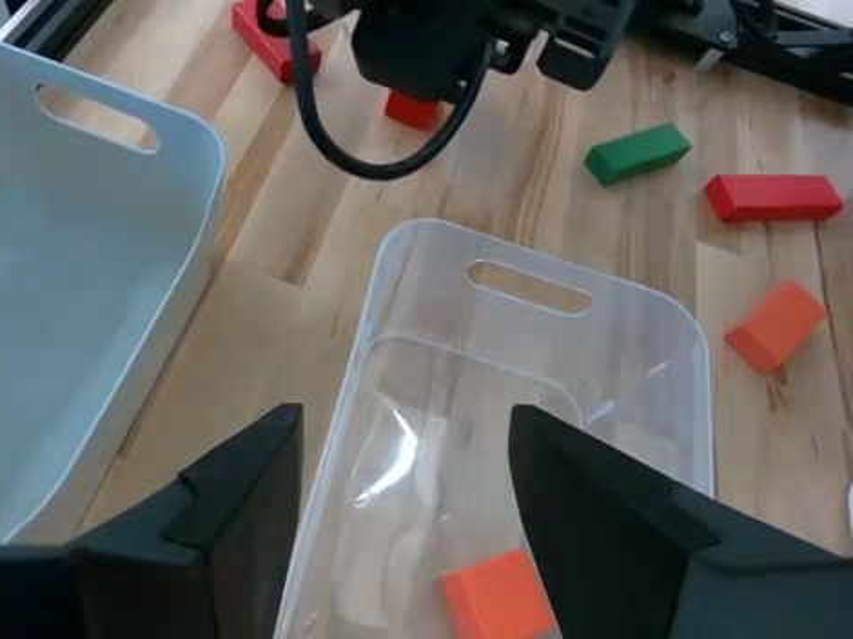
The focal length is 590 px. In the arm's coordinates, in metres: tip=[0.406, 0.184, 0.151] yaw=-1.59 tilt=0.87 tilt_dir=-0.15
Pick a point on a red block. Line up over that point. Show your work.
Red block: pixel (768, 198)
Spot straight below the gripper: (329, 561)
Gap right in the picture ≈ 0.284 m
Gap up in the picture ≈ 0.227 m
Picture right, in the arm's axes = (cos(yaw), sin(yaw)) = (cos(-1.59), sin(-1.59)) = (-0.019, -1.000)
Picture up, in the arm's axes = (-sin(yaw), cos(yaw)) = (1.000, -0.019)
Move = gap right · picture right + gap up · picture up = 0.284 · (-0.019, -1.000) + 0.227 · (1.000, -0.019) = (0.222, -0.288) m
New position = tip + move = (0.406, 0.184) + (0.222, -0.288) = (0.628, -0.104) m
Length of the move = √(0.222² + (-0.288)²) = 0.364 m
Lined up to begin with (within 0.02 m)? 0.364 ≥ 0.02, so no
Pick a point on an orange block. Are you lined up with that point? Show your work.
Orange block: pixel (784, 318)
Spot straight below the gripper: (329, 561)
Gap right in the picture ≈ 0.261 m
Gap up in the picture ≈ 0.135 m
Picture right, in the arm's axes = (cos(yaw), sin(yaw)) = (cos(-1.59), sin(-1.59)) = (-0.019, -1.000)
Picture up, in the arm's axes = (-sin(yaw), cos(yaw)) = (1.000, -0.019)
Move = gap right · picture right + gap up · picture up = 0.261 · (-0.019, -1.000) + 0.135 · (1.000, -0.019) = (0.130, -0.264) m
New position = tip + move = (0.406, 0.184) + (0.130, -0.264) = (0.536, -0.080) m
Length of the move = √(0.130² + (-0.264)²) = 0.294 m
Lined up (within 0.02 m)? 0.294 ≥ 0.02, so no
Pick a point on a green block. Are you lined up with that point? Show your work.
Green block: pixel (652, 147)
Spot straight below the gripper: (329, 561)
Gap right in the picture ≈ 0.206 m
Gap up in the picture ≈ 0.258 m
Picture right, in the arm's axes = (cos(yaw), sin(yaw)) = (cos(-1.59), sin(-1.59)) = (-0.019, -1.000)
Picture up, in the arm's axes = (-sin(yaw), cos(yaw)) = (1.000, -0.019)
Move = gap right · picture right + gap up · picture up = 0.206 · (-0.019, -1.000) + 0.258 · (1.000, -0.019) = (0.254, -0.211) m
New position = tip + move = (0.406, 0.184) + (0.254, -0.211) = (0.660, -0.027) m
Length of the move = √(0.254² + (-0.211)²) = 0.330 m
Lined up (within 0.02 m)? 0.330 ≥ 0.02, so no
